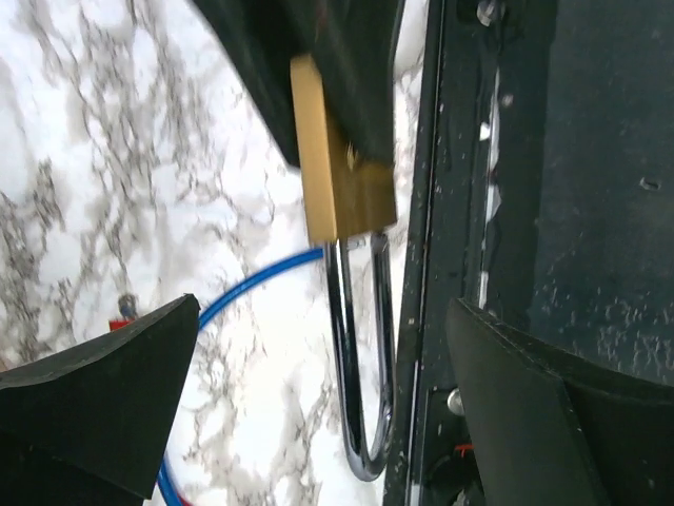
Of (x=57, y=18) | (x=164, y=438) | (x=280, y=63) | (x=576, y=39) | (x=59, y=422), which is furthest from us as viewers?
(x=576, y=39)

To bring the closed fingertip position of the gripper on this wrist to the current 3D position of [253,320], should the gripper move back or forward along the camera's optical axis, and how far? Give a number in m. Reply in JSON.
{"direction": "forward", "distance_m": 0.291}

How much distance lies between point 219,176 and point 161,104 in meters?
0.09

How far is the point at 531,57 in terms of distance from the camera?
45.6 cm

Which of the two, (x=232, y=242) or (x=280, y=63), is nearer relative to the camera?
(x=280, y=63)

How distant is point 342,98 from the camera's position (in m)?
0.10

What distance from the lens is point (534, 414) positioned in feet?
0.28

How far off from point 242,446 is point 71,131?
0.37 m

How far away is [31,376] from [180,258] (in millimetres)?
366

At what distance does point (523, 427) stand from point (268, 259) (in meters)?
0.37

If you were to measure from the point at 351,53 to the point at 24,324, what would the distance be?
0.47m

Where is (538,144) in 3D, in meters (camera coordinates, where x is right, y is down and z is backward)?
(0.224, -0.127, -0.461)

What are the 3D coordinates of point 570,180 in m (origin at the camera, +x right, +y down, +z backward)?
(0.263, -0.088, -0.466)

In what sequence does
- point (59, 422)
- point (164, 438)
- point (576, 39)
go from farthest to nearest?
1. point (576, 39)
2. point (164, 438)
3. point (59, 422)

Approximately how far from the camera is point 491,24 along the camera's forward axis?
45.0cm

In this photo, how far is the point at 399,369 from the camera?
46.2 cm

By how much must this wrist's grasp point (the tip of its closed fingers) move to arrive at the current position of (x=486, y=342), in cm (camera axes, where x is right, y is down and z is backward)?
(4.6, 0.4, 3.8)

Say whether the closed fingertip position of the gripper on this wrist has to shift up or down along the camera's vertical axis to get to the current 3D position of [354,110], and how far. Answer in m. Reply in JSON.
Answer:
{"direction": "up", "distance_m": 0.054}

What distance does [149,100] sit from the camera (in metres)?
0.42

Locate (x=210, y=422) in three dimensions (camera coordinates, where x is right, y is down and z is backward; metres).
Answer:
(-0.139, 0.176, -0.440)

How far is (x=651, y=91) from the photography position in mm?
471

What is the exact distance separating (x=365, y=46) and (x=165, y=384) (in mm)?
108

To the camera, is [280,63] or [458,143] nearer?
[280,63]

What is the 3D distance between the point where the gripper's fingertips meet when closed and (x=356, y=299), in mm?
302

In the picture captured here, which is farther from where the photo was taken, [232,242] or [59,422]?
[232,242]

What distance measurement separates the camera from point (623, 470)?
0.199 feet

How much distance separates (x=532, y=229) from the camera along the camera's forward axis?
1.522ft
